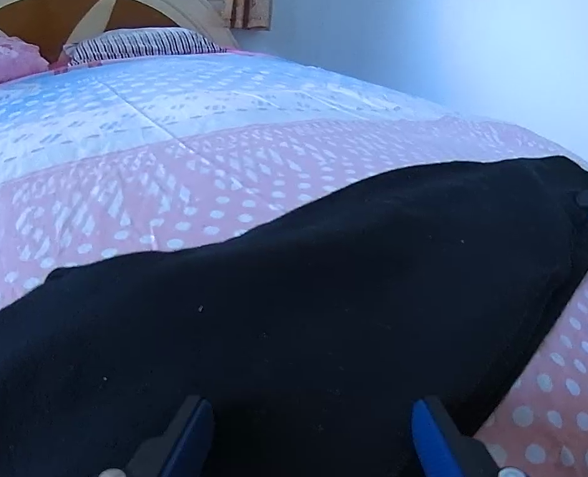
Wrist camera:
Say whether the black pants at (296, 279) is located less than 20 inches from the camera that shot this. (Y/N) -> Y
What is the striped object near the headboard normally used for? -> It looks like a pillow, which is used to support the head when lying down.
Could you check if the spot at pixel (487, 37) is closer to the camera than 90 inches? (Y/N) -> Y
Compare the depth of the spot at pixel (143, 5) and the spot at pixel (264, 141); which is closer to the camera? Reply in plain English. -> Comparing how far the spot at pixel (143, 5) and the spot at pixel (264, 141) are from the camera, the nearer is the spot at pixel (264, 141).
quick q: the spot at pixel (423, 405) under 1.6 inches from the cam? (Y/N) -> N
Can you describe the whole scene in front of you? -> A large black cloth item lies across a bed covered with a pink and pale, white-spotted sheet. At the far end of the bed there are pillows, one striped and one pink, in front of a brown and tan headboard. A plain wall is behind the bed on the right, and the two fingers of your gripper show at the bottom.
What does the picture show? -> It shows a dark piece of clothing or fabric spread across a bed with a spotted sheet, with your gripper's fingers at the bottom edge.
